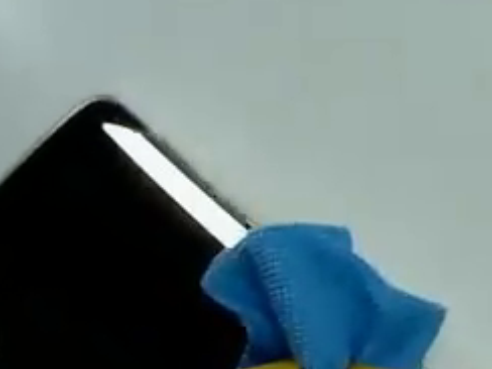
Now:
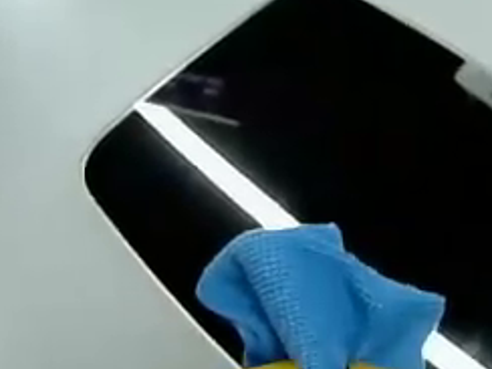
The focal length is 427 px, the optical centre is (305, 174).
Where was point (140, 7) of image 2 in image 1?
out of view
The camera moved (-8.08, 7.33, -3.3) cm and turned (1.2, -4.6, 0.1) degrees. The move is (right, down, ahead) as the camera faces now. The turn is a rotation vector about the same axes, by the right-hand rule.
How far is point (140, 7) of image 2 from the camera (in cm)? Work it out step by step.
In image 1: out of view, so can't triangulate
Depth by eye ≈ 22.2 cm
